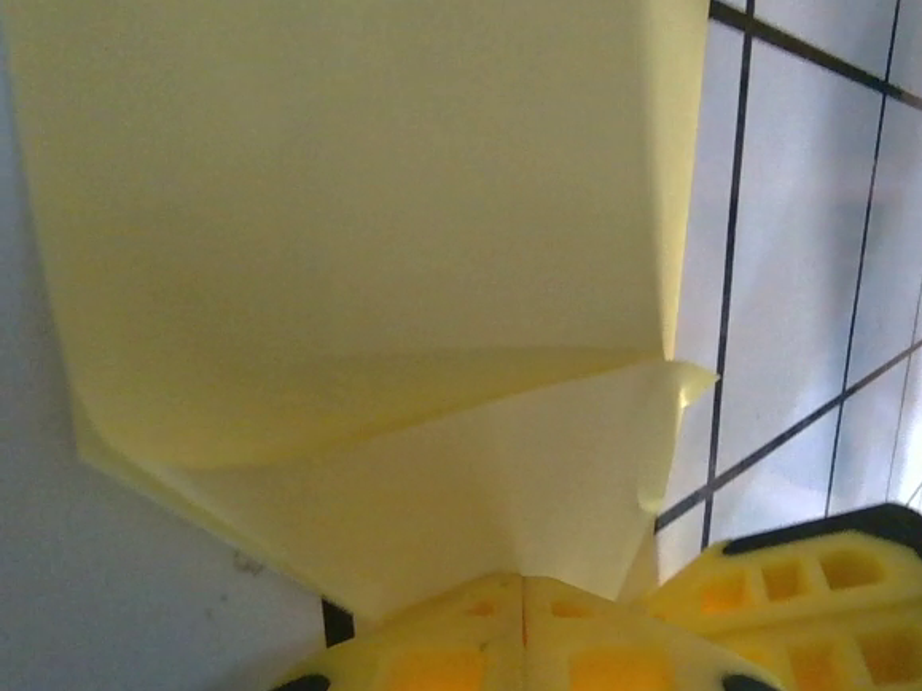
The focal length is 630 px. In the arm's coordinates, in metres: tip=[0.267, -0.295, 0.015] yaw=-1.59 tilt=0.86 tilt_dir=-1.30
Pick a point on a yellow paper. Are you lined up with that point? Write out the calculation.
Yellow paper: at (355, 231)
Going straight down, the gripper lands at: (488, 594)
Gap right in the picture ~ -0.020 m
Gap up in the picture ~ 0.055 m
Picture right, in the arm's axes = (cos(yaw), sin(yaw)) = (cos(-1.59), sin(-1.59)) = (-0.019, -1.000)
Picture up, in the arm's axes = (-sin(yaw), cos(yaw)) = (1.000, -0.019)
Move = gap right * picture right + gap up * picture up = -0.020 * (-0.019, -1.000) + 0.055 * (1.000, -0.019) = (0.055, 0.019) m
Goal = tip + move = (0.267, -0.295) + (0.055, 0.019) = (0.322, -0.276) m
Length of the move = sqrt(0.055**2 + 0.019**2) = 0.058 m
Lined up (within 0.02 m)? 0.058 >= 0.02, so no
